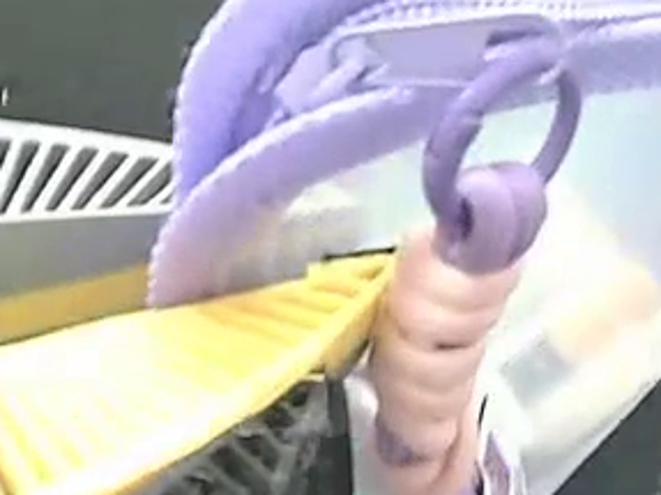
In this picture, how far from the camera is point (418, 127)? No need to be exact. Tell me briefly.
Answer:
About 13 centimetres.
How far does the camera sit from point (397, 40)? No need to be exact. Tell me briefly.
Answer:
12 centimetres, roughly.
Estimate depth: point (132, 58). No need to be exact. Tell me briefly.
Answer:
I'd estimate 42 centimetres.
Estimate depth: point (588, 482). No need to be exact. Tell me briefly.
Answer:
Roughly 31 centimetres from the viewpoint.
